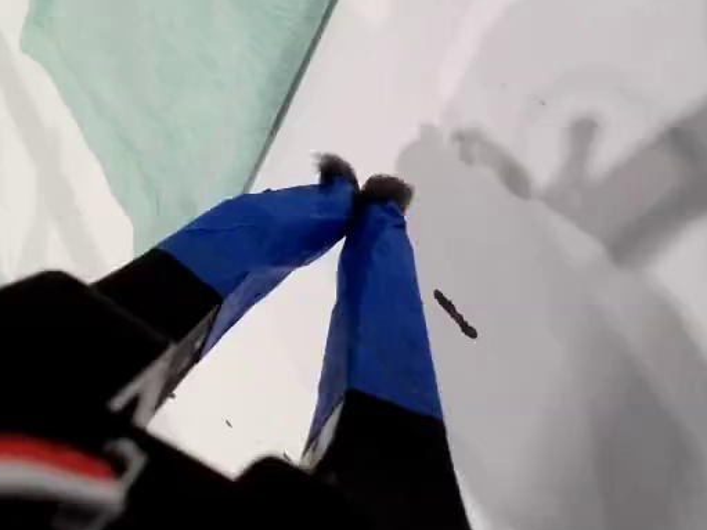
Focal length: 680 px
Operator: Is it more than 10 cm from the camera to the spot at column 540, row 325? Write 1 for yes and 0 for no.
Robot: 1
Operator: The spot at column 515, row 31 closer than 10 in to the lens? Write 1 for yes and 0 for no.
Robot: 1
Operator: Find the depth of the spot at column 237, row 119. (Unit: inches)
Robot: About 9.3 in
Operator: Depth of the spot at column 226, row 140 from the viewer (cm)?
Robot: About 24.4 cm
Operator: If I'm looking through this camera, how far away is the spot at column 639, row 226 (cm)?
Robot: About 14.2 cm
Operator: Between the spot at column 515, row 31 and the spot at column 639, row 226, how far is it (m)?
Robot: About 0.053 m
